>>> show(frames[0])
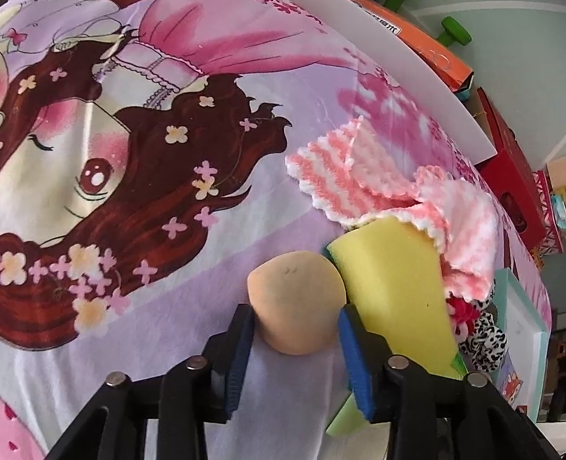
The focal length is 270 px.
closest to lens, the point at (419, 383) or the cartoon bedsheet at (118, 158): The point at (419, 383).
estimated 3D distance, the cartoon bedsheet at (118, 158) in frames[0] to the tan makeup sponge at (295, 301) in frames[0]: 4 in.
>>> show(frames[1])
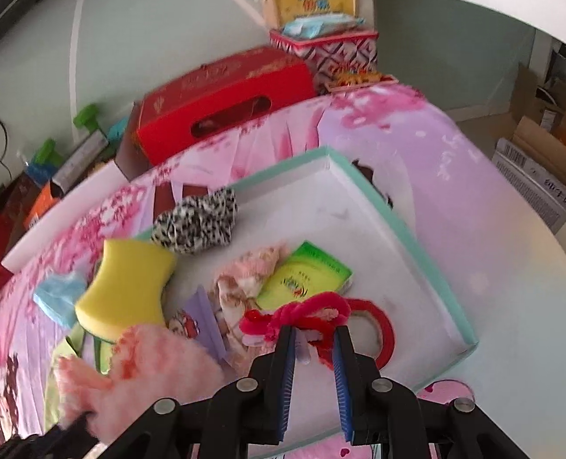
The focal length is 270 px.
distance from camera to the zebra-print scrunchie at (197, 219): 9 in.
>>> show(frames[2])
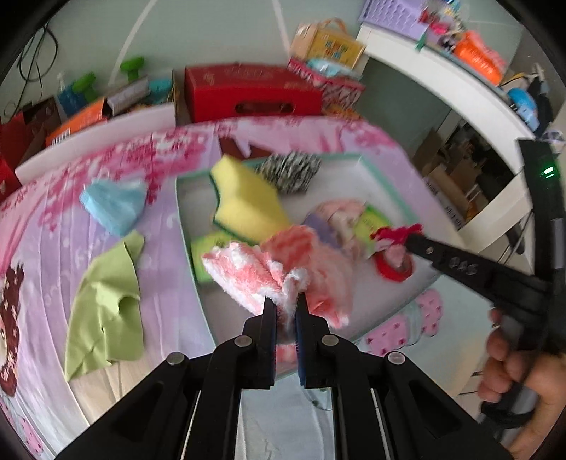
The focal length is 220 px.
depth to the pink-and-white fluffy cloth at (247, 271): 5 in.
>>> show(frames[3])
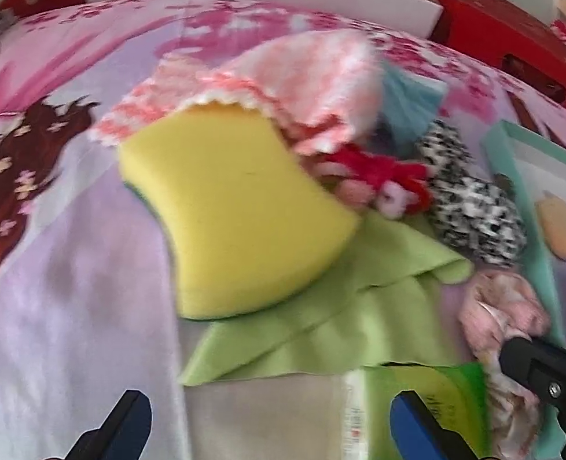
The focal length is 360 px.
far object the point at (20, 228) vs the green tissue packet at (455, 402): The point at (20, 228).
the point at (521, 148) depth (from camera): 9 in.
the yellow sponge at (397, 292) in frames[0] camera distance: 5 in.
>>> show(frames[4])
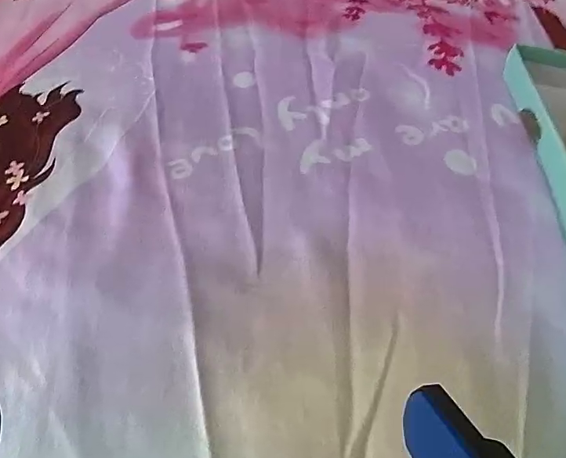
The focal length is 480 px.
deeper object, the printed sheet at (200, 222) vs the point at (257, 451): The printed sheet at (200, 222).
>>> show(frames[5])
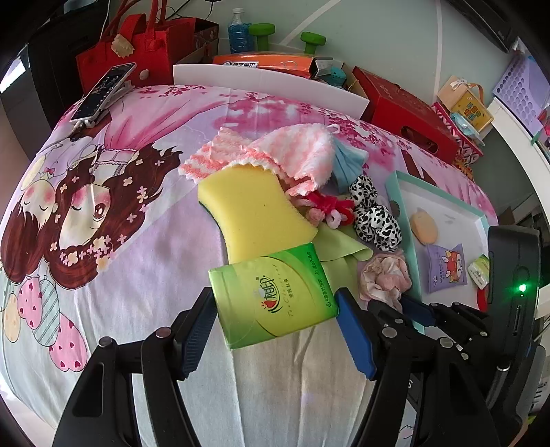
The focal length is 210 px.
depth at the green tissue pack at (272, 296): 4 in.
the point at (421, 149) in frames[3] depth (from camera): 7 in.
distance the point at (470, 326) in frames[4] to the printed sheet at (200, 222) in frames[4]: 5 in.
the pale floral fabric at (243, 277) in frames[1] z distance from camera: 7 in.
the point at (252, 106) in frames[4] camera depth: 10 in.
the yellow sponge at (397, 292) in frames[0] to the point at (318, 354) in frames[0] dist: 2 in.
